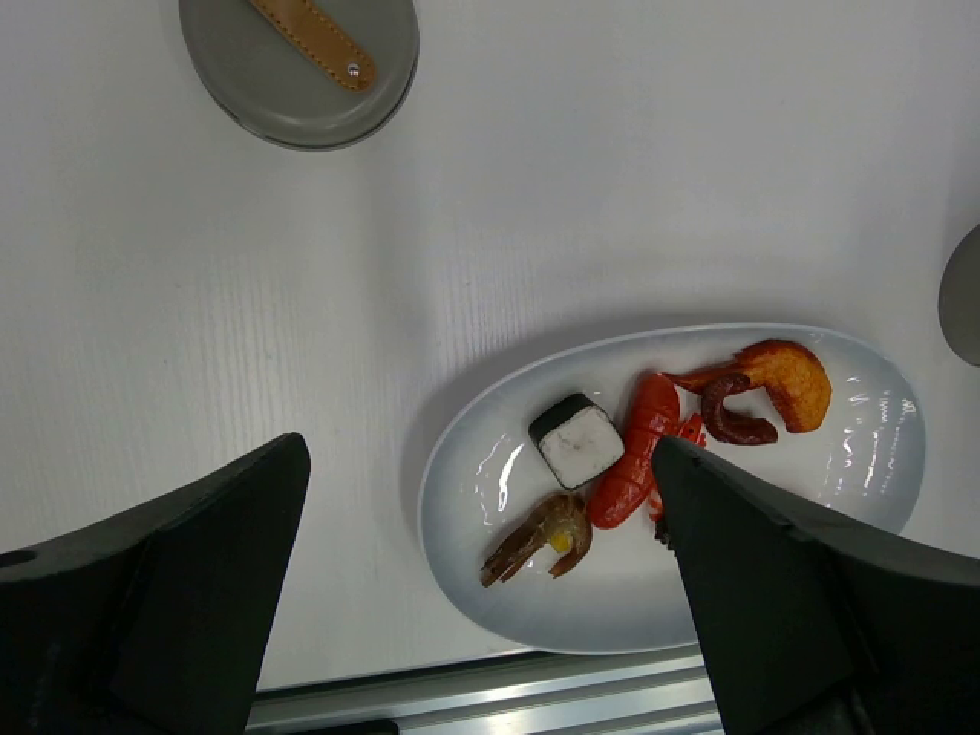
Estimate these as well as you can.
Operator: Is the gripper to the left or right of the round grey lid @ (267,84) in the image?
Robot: right
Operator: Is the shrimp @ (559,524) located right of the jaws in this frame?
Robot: yep
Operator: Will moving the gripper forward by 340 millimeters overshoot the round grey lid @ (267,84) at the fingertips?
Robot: yep
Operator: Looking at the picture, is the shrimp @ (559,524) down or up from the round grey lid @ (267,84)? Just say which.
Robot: down
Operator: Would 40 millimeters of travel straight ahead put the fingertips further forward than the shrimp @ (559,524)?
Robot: nope
